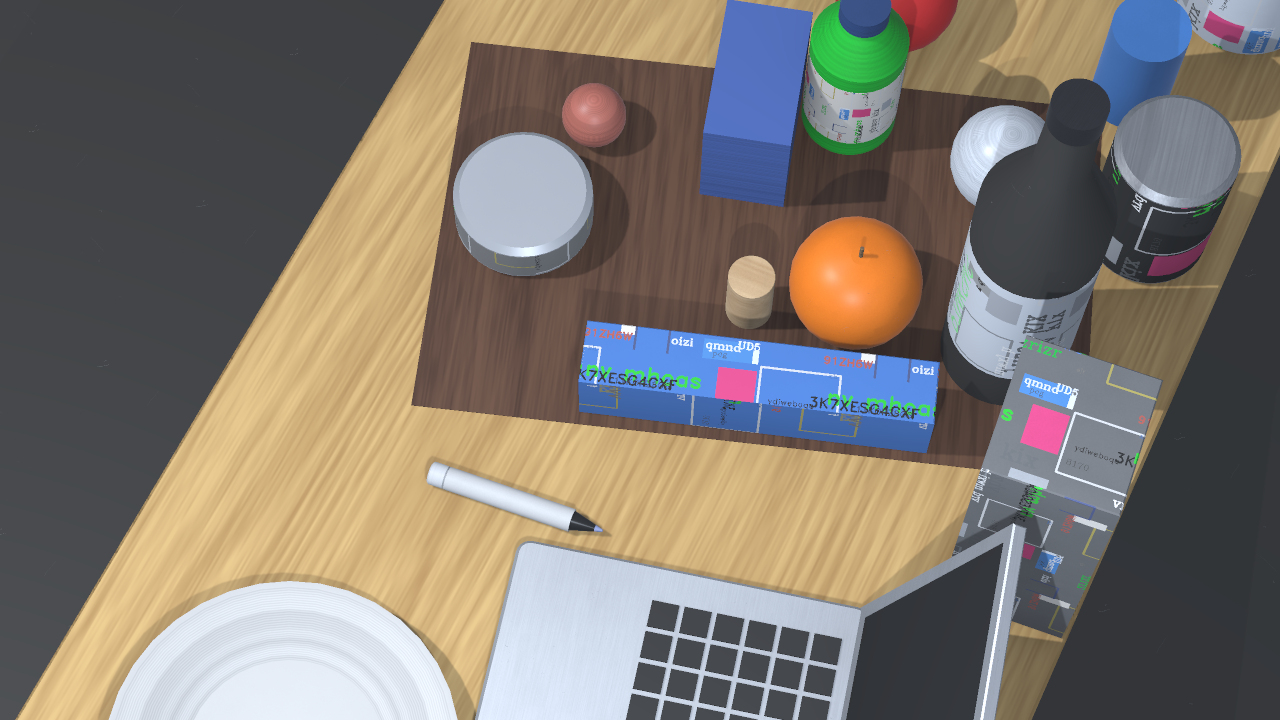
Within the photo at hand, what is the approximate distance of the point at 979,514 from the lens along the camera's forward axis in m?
1.455

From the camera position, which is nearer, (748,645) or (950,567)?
(950,567)

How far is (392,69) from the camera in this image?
280.0cm

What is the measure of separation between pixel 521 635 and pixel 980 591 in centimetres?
28.7

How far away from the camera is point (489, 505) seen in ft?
5.268

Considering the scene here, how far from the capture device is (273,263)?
271.0 cm

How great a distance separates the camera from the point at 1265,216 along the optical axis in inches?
107.87

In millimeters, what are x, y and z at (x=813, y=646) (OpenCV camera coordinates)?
(99, 164, 1559)

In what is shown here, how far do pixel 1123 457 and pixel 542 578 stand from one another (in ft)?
1.175

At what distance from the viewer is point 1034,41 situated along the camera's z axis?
1736 millimetres

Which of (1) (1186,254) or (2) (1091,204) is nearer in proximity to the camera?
(2) (1091,204)

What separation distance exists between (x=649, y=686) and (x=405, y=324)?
0.275 metres

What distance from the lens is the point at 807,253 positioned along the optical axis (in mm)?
1606

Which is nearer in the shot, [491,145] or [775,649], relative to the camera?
[775,649]

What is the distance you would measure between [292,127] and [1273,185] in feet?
3.264

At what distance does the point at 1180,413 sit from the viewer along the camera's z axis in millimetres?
2653

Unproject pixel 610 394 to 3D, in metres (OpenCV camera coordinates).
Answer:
(-0.017, 0.020, 1.599)

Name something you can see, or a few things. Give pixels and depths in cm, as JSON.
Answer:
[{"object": "box", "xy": [758, 386], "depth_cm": 158.7}, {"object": "cylinder", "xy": [750, 292], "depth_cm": 161.3}]
